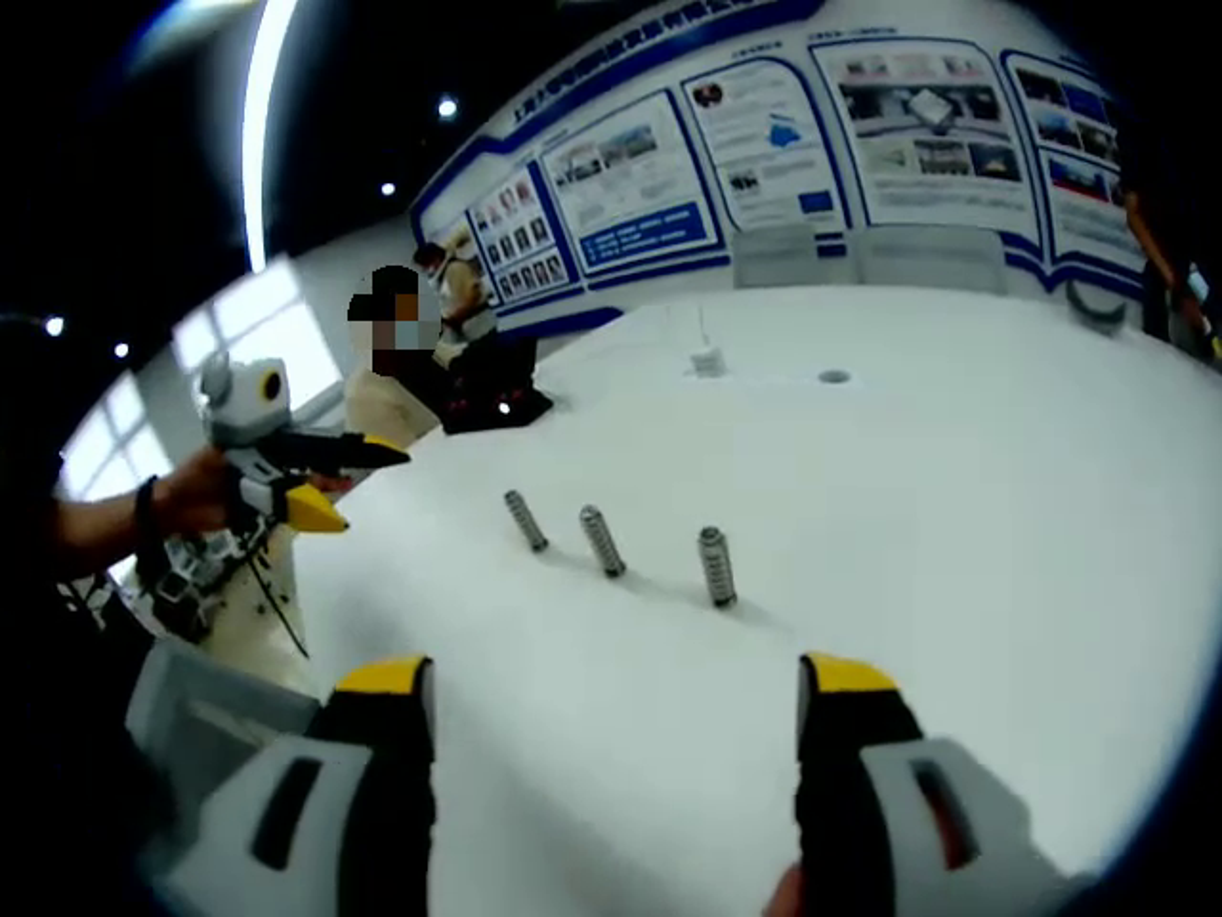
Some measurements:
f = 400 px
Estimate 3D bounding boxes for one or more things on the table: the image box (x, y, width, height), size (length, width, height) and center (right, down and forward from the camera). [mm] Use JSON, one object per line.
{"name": "metal spring", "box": [697, 525, 40, 83], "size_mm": [16, 9, 56], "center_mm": [60, 63, 212]}

